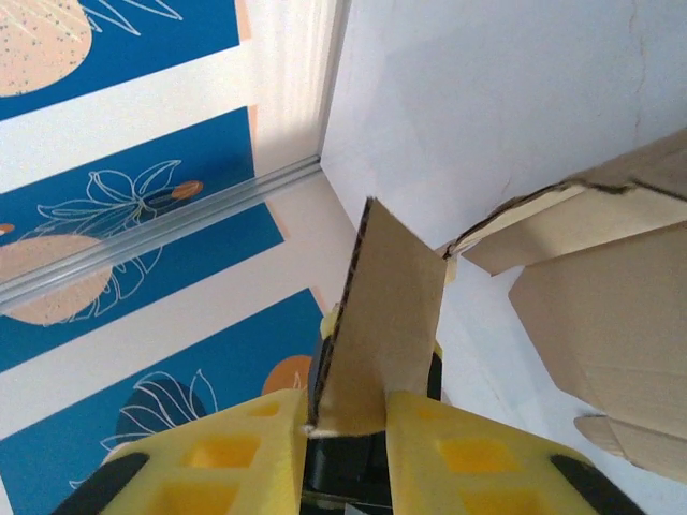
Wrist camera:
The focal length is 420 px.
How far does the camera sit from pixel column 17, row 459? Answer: 0.71 m
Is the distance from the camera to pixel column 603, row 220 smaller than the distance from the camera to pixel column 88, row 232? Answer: yep
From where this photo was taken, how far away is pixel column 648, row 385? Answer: 0.33 m
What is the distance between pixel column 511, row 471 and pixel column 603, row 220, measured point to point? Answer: 0.29 m
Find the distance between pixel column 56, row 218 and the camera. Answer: 0.66 m
